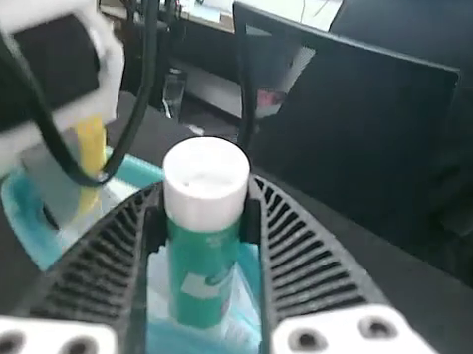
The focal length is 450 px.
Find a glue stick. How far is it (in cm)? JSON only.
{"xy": [204, 238], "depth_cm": 11.9}
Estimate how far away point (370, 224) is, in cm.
72.7
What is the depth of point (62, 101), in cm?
12.5
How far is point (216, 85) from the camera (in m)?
2.313
